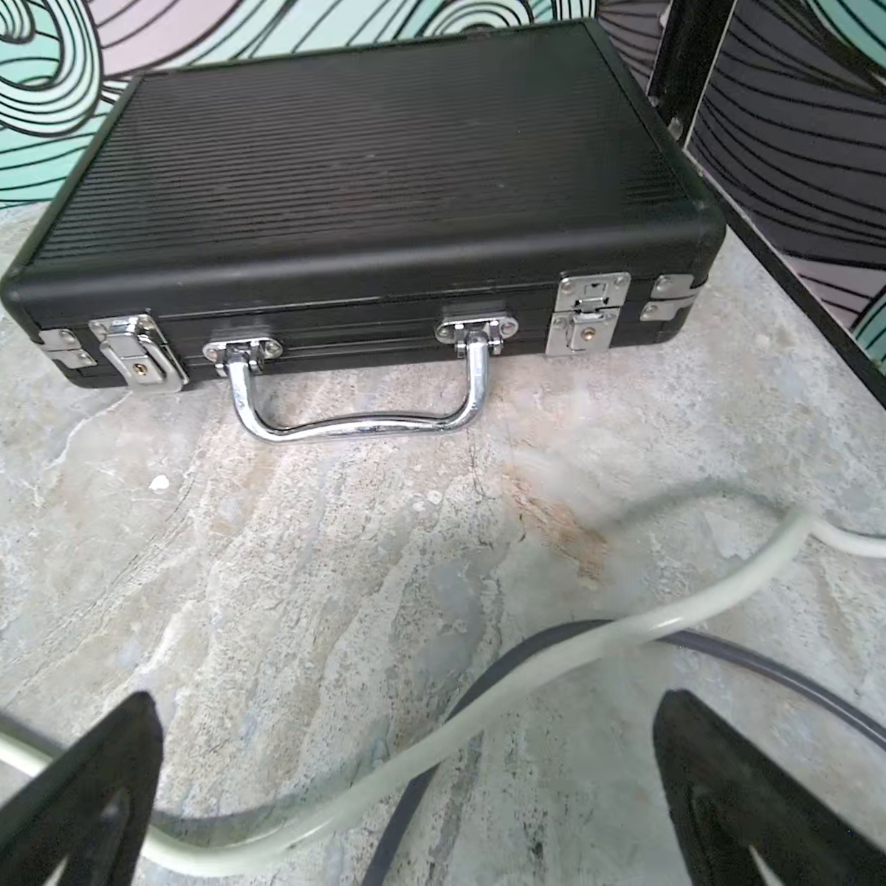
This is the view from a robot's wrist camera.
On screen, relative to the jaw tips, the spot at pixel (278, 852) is lower.
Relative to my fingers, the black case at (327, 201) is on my left.
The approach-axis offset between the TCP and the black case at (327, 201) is 0.18 metres.
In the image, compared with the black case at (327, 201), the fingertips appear lower.
